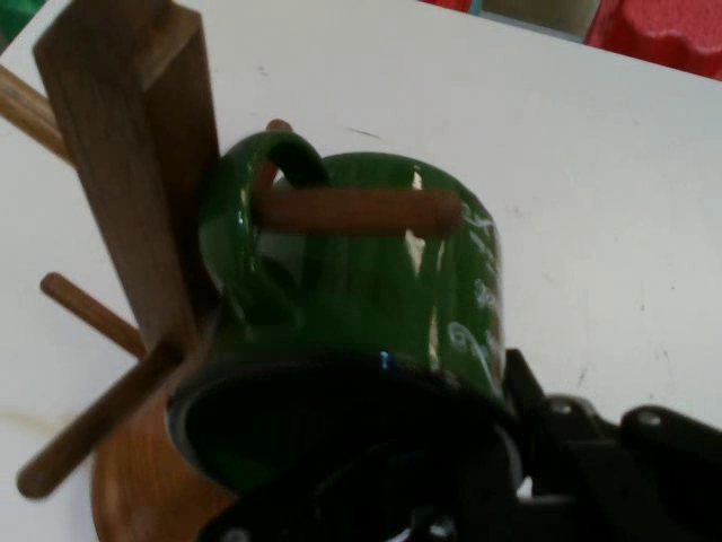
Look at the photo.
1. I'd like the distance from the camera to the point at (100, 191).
14.4 cm
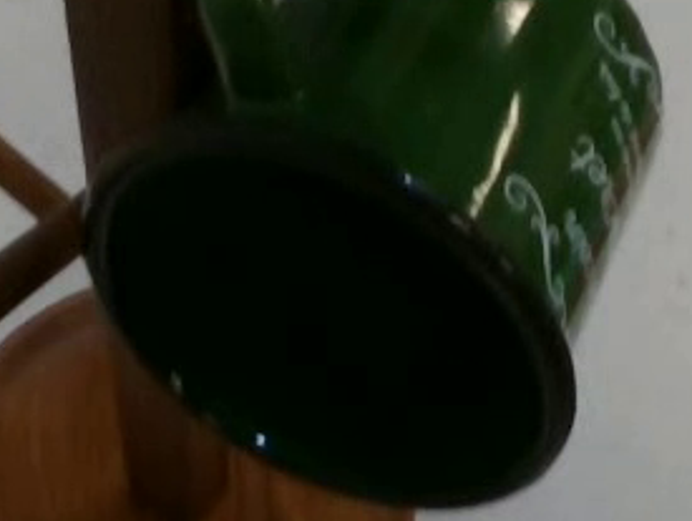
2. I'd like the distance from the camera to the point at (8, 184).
34.5 cm
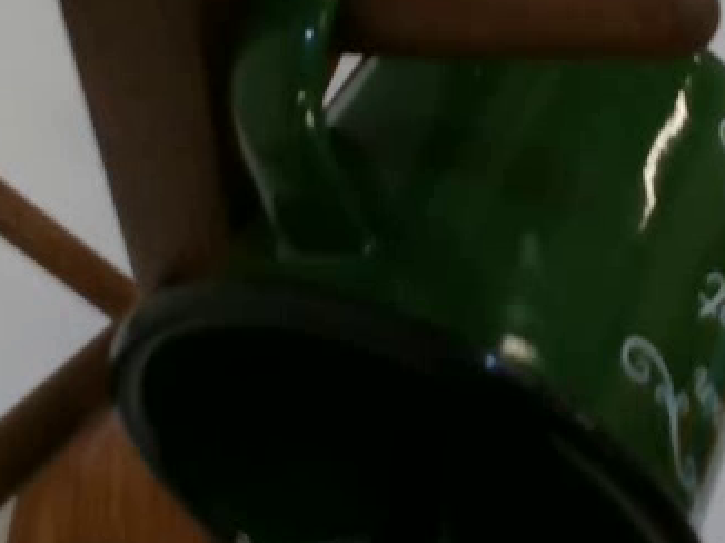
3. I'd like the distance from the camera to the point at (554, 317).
16.2 cm
